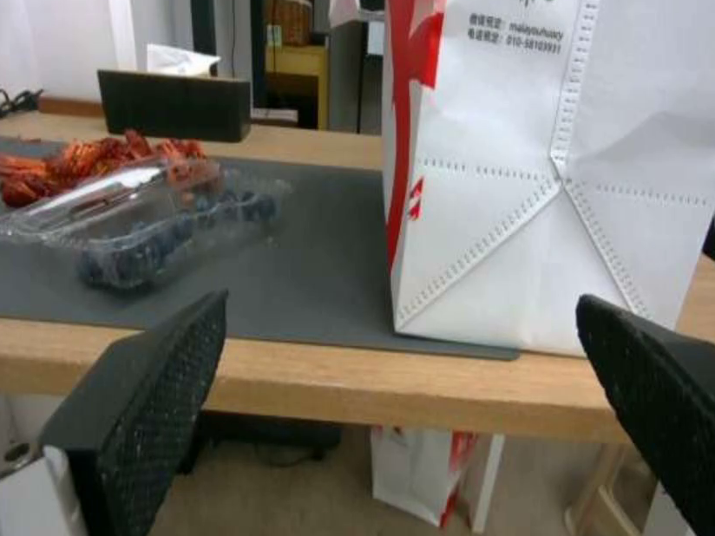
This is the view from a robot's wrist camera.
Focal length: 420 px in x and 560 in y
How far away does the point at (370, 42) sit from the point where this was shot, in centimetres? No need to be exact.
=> It's about 233 centimetres away.
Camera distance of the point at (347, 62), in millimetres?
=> That's 2638 millimetres.
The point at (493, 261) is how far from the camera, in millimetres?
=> About 287 millimetres from the camera.
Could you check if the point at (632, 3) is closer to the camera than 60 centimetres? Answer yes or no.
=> yes
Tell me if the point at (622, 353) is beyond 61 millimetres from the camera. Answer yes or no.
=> yes
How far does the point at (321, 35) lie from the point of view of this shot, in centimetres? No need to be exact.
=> 258 centimetres.
